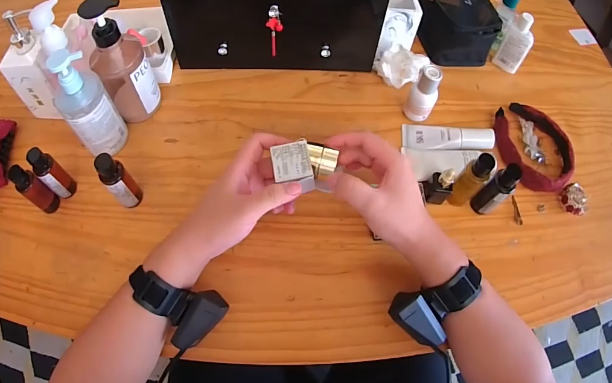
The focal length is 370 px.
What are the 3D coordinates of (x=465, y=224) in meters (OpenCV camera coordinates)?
(0.207, 0.049, 0.454)

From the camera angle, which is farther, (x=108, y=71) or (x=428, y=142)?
(x=428, y=142)

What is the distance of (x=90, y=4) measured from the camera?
33.3 centimetres

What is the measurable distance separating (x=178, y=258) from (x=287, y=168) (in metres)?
0.136

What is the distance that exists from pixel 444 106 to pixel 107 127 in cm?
48.8

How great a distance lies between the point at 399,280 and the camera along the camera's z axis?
16.55 inches

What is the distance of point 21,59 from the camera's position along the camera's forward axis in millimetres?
379

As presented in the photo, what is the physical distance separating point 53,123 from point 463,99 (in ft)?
2.161

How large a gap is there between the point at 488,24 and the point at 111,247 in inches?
25.05

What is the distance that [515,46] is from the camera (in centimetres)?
52.1

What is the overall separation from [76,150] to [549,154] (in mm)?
728

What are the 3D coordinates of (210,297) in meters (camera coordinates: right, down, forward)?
(-0.094, 0.108, 0.354)

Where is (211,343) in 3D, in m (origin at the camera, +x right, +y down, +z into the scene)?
(-0.102, 0.173, 0.384)

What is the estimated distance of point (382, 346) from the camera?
1.288ft

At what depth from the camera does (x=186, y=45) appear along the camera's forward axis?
54.9 cm

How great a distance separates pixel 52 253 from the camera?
1.320 ft

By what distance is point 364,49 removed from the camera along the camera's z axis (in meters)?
0.576

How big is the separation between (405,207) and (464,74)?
0.359m

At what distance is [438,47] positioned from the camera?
22.13 inches
